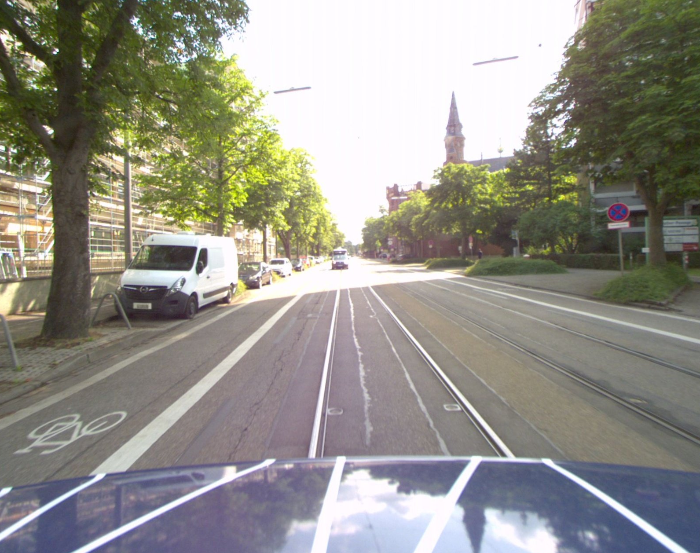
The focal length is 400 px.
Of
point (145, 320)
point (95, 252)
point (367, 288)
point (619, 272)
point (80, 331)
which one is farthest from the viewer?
point (95, 252)

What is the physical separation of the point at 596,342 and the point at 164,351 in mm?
8212

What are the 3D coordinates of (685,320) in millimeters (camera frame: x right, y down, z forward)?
(7998, 1034, 9813)

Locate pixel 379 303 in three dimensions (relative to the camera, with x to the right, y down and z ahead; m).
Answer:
(1.02, 0.95, 14.26)

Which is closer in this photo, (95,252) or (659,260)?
(659,260)

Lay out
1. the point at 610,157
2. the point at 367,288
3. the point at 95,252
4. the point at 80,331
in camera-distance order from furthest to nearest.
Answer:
the point at 95,252 → the point at 367,288 → the point at 610,157 → the point at 80,331

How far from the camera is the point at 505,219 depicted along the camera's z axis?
3779cm

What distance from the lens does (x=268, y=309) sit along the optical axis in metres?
13.2

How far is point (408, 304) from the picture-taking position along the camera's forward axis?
45.1ft

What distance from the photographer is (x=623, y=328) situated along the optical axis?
29.3 feet

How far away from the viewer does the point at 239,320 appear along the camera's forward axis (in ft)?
36.5

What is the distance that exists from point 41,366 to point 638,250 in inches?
1199

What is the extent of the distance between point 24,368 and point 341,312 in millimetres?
7758

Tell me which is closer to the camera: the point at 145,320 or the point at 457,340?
the point at 457,340

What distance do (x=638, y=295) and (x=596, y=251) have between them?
19494mm

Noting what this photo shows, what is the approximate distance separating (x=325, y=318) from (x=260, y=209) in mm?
15830

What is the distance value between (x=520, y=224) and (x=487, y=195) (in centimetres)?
435

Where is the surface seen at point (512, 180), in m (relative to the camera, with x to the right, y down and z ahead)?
(15.99, -9.53, 39.51)

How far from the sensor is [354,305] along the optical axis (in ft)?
45.2

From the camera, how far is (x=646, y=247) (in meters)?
25.6

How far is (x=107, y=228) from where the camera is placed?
95.4 feet

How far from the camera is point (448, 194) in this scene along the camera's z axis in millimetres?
39269

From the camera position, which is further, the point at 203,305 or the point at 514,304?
the point at 514,304
